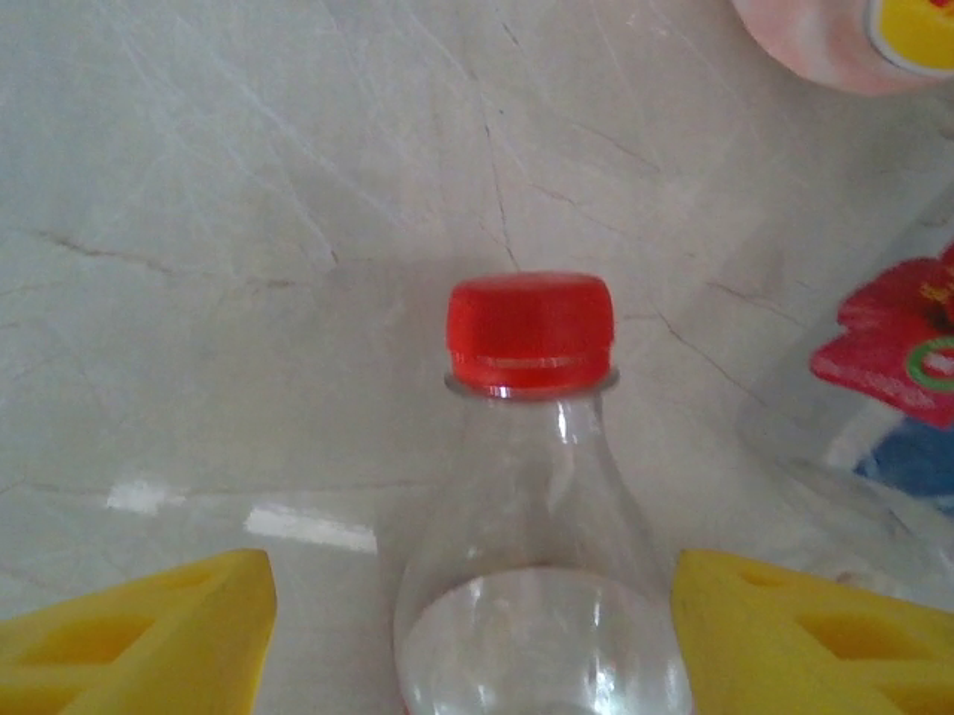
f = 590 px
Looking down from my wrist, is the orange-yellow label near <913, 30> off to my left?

nope

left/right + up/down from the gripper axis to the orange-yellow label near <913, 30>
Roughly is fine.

Right 7 centimetres / up 8 centimetres.

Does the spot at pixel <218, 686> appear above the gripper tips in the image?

Nope.

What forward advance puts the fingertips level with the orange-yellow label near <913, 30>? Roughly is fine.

Approx. 5 centimetres.

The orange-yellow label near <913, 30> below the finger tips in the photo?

Nope.

